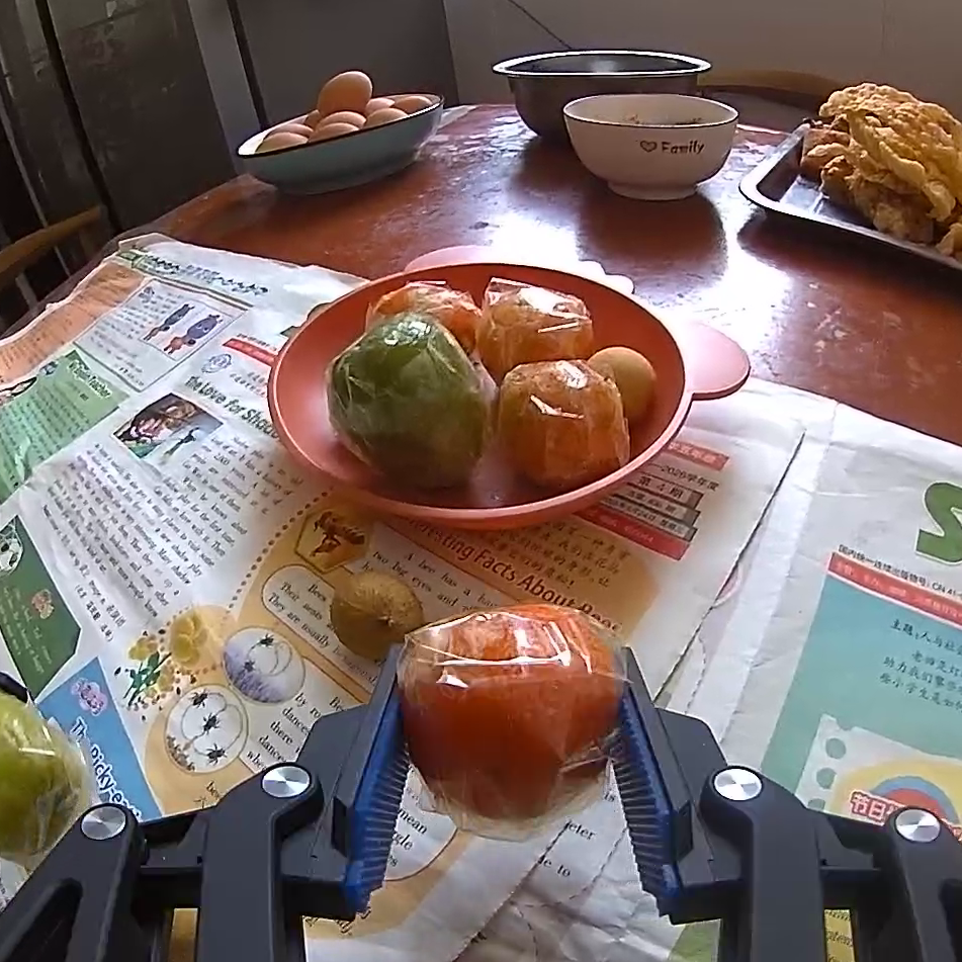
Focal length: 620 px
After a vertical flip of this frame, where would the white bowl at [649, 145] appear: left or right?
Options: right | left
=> right
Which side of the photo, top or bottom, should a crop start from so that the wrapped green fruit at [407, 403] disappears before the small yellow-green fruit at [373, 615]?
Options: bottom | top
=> top
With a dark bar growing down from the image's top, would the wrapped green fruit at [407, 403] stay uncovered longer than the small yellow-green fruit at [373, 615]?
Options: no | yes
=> no
